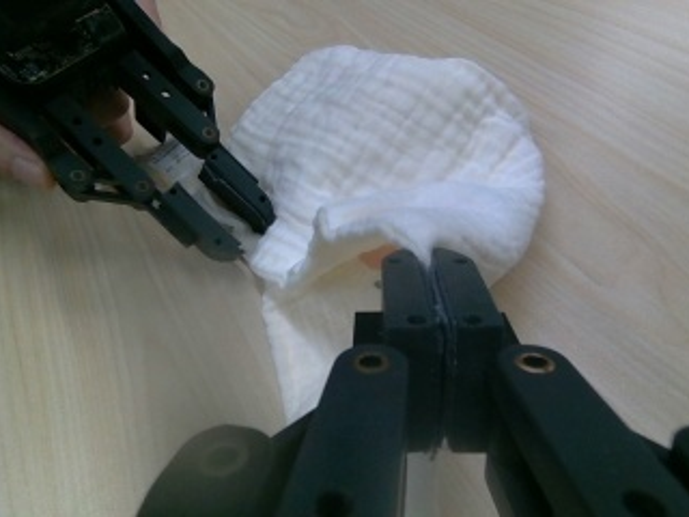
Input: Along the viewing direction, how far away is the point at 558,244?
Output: It's roughly 7.3 inches from the lens.
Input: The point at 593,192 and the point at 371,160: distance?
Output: Close to 3.8 inches.
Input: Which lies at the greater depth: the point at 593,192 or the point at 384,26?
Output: The point at 384,26 is deeper.
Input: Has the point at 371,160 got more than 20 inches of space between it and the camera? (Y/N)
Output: N.
